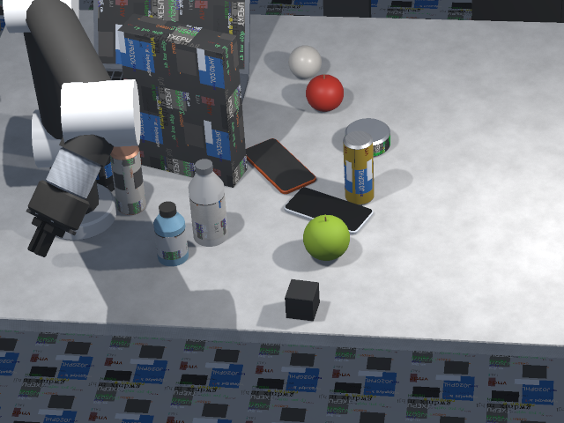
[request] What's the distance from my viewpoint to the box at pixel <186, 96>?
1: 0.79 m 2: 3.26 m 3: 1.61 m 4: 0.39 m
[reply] 2
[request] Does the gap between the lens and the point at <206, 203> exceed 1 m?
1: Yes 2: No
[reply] 1
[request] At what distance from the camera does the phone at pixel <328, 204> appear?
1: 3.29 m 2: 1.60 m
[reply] 1
